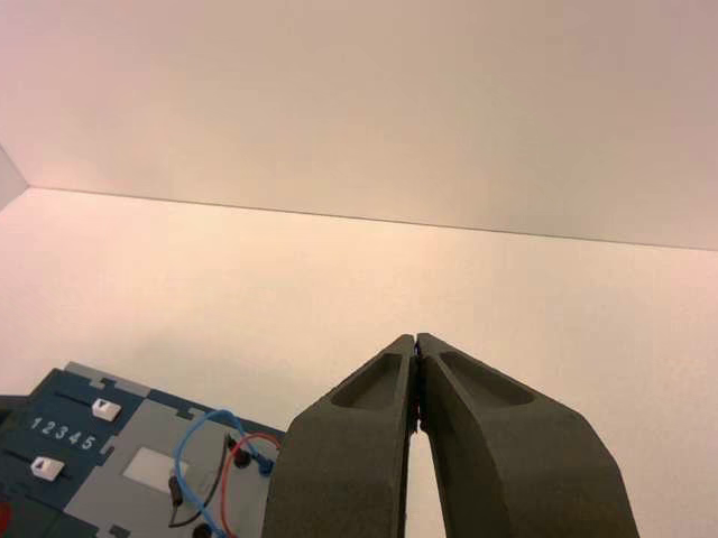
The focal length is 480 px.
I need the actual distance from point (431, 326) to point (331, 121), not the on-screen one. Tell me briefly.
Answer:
I'd say 0.281 m.
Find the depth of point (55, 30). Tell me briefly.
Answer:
That's 0.626 m.
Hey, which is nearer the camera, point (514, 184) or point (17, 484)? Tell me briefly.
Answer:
Point (17, 484).
